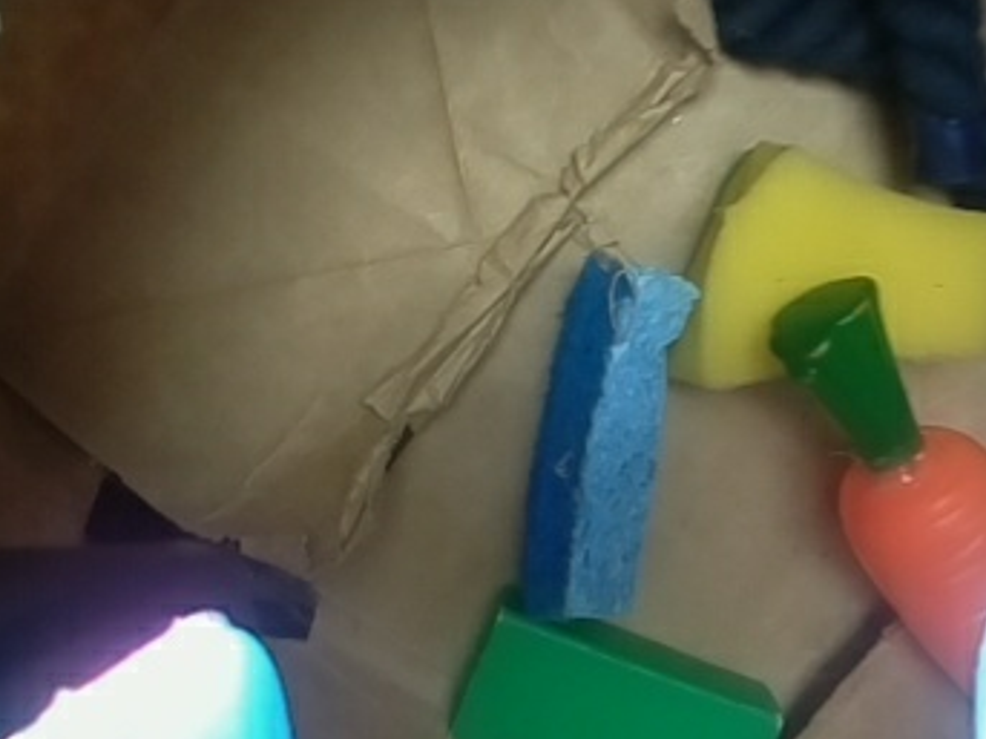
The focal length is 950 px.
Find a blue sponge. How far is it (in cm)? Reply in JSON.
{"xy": [607, 441], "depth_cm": 16.5}
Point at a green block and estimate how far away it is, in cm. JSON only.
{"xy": [619, 723], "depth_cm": 18.2}
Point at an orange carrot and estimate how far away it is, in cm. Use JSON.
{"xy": [924, 544], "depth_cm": 16.0}
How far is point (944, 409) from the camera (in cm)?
18.8
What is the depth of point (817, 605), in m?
0.19
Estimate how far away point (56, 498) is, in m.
0.19
